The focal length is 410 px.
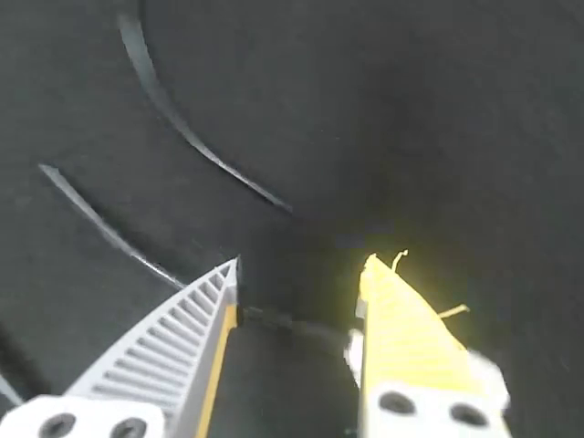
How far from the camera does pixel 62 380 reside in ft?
0.487

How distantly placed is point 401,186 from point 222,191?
0.258 ft

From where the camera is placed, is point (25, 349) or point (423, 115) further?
point (423, 115)

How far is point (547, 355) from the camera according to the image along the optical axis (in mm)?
187

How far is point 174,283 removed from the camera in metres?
0.160

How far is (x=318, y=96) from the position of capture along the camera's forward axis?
0.597 ft

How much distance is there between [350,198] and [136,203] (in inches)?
3.46

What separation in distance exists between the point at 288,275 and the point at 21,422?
111 mm

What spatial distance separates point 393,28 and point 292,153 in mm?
79

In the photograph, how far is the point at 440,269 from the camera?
0.182 m

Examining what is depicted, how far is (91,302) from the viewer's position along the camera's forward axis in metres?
0.153

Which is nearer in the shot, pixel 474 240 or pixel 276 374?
pixel 276 374

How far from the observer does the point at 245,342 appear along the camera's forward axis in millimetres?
162

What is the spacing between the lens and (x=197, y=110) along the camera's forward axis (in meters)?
0.170

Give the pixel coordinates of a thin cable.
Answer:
(283, 319)

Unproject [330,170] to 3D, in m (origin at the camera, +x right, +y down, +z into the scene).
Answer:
(0.021, -0.019, 0.178)

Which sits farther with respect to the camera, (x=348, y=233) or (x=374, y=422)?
(x=348, y=233)

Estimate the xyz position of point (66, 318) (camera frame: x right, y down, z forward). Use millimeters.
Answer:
(-78, 38, 151)
